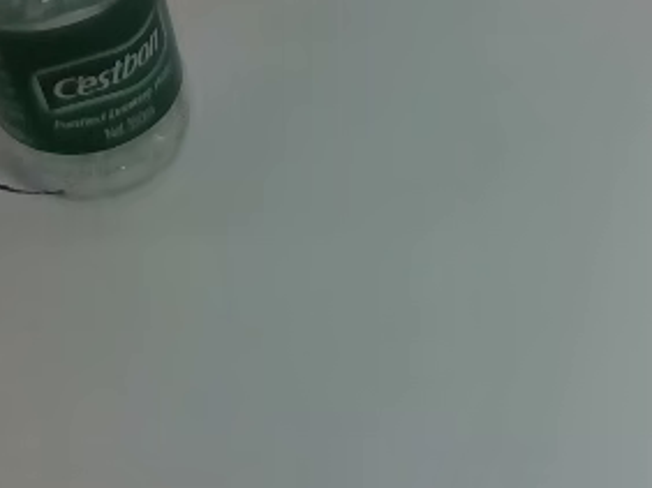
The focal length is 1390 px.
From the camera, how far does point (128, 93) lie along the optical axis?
412 millimetres

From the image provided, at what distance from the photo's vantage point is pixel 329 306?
1.362 feet

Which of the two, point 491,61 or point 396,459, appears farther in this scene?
point 491,61

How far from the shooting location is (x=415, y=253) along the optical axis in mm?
426

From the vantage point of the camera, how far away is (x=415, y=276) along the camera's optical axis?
1.379 ft

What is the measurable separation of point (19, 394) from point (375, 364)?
101 millimetres

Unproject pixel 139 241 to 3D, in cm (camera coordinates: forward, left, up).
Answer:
(43.4, 5.7, 0.1)

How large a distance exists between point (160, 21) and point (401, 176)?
0.090 metres

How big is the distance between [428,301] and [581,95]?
98 mm

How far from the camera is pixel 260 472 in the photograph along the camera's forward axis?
382 millimetres

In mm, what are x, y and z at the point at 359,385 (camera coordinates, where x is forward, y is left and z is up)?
(398, -10, -40)

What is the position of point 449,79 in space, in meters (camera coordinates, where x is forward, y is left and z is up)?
(0.470, -0.042, 0.056)

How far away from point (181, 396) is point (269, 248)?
0.187 feet

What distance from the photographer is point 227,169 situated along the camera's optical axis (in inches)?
17.71

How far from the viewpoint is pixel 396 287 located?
0.418m

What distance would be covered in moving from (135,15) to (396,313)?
11.4 centimetres

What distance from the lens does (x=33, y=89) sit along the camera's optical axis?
0.400m

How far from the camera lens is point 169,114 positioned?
1.439 feet

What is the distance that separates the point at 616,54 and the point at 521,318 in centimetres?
11.5

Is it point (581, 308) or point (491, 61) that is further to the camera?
point (491, 61)
